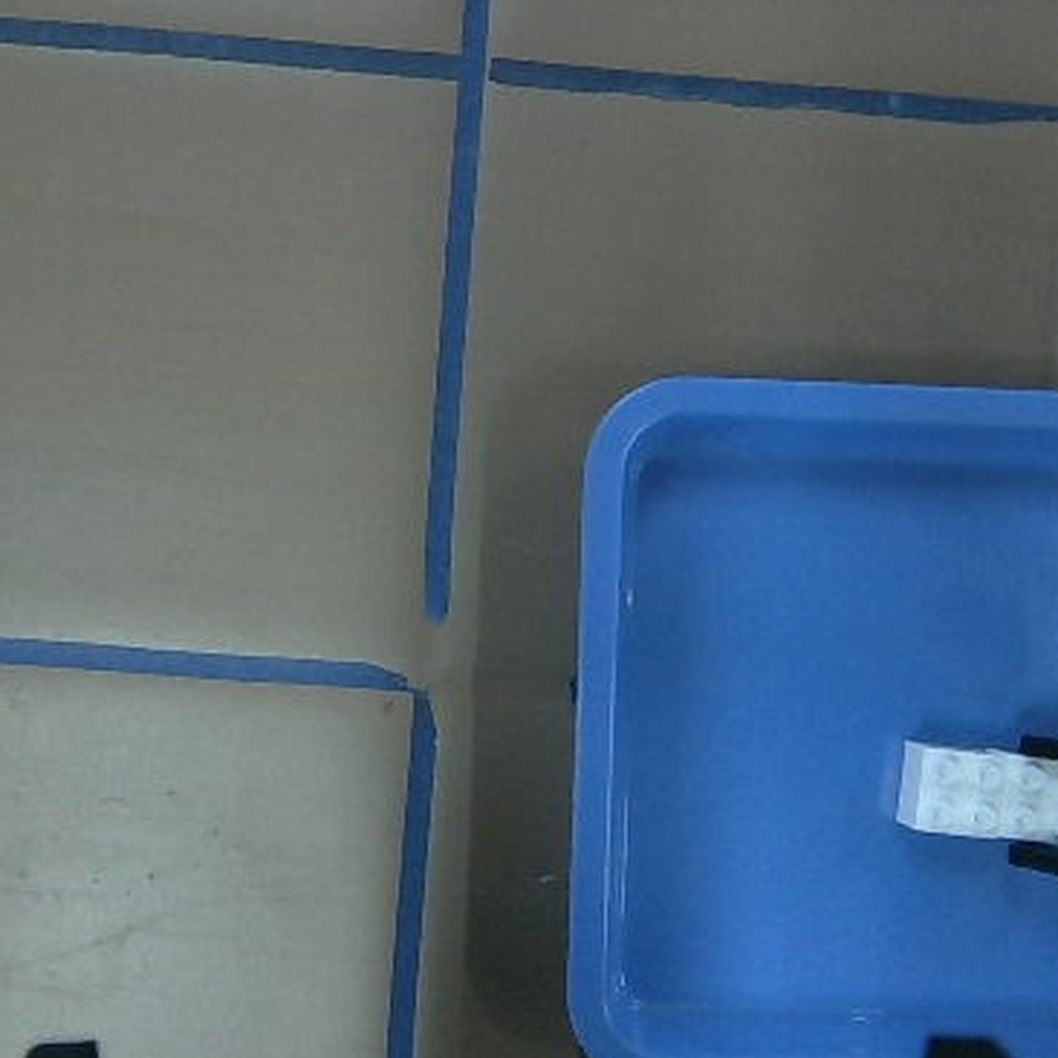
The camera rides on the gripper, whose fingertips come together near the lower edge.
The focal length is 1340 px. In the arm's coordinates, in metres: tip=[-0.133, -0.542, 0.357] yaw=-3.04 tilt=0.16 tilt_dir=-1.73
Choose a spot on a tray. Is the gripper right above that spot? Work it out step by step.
Tray: pixel (755, 596)
Where the gripper would land: (419, 757)
Error right in the image: about 0.134 m
Error up in the image: about 0.060 m
Image right, in the arm's axes = (cos(yaw), sin(yaw)) = (cos(-3.04), sin(-3.04)) = (-0.995, -0.101)
Image up, in the arm's axes = (-sin(yaw), cos(yaw)) = (0.101, -0.995)
Move = error right * image right + error up * image up = 0.134 * (-0.995, -0.101) + 0.060 * (0.101, -0.995) = (-0.127, -0.073) m
Target = tip + move = (-0.133, -0.542) + (-0.127, -0.073) = (-0.260, -0.615) m
Distance to move = sqrt((-0.127)^2 + (-0.073)^2) = 0.146 m
Lined up (within 0.02 m)? 0.146 >= 0.02, so no
